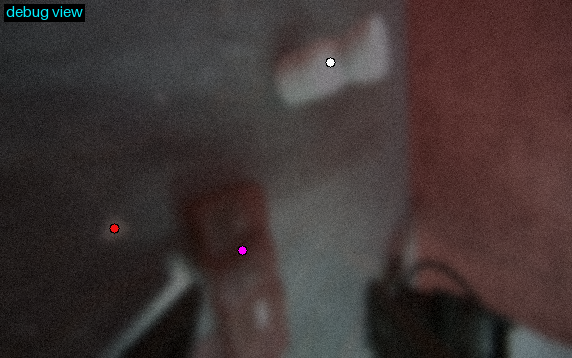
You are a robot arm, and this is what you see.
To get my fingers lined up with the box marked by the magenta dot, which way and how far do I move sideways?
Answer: 21 millimeters left.
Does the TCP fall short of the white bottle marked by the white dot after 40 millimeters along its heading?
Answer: Yes.
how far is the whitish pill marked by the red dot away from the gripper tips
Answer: About 79 millimeters.
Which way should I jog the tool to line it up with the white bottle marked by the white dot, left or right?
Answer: Right.
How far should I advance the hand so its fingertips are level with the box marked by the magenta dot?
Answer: About 20 millimeters.
